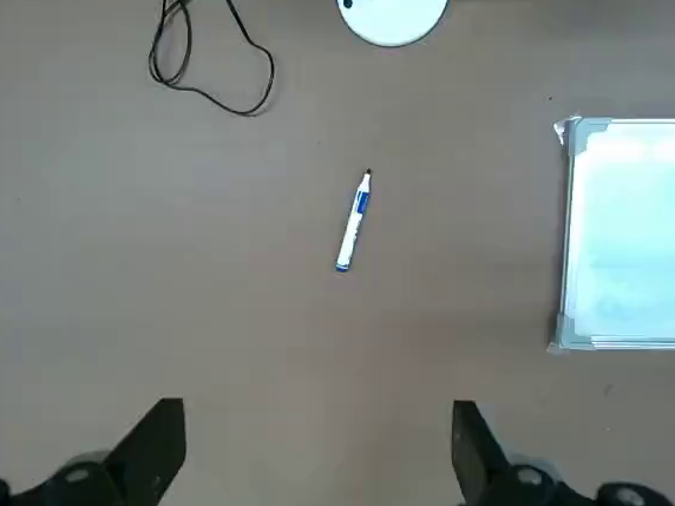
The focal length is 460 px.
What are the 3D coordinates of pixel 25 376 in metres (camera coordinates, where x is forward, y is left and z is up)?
(0.652, 0.445, -0.177)

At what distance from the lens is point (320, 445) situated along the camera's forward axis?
2.085 ft

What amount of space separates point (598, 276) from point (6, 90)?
32.13 inches

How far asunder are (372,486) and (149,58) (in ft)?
2.14

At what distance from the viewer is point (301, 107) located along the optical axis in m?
0.59

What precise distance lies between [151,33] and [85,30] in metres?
0.09

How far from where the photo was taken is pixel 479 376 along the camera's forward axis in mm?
613

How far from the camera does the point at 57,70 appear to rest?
1.988ft

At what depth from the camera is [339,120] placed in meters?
0.59

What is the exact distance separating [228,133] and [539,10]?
1.380ft

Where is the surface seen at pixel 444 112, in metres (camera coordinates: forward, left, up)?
(0.582, -0.136, 0.179)

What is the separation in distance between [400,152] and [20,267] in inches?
21.38

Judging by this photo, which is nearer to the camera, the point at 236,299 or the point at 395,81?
the point at 395,81

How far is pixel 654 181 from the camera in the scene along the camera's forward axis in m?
0.57

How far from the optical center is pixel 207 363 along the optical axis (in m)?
0.63

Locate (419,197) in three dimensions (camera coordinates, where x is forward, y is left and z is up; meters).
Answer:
(0.594, -0.107, 0.072)

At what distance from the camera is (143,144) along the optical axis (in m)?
0.61

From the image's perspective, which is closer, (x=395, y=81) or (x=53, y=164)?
(x=395, y=81)

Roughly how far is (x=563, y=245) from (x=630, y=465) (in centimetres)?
32.2

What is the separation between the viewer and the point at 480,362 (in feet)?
2.01
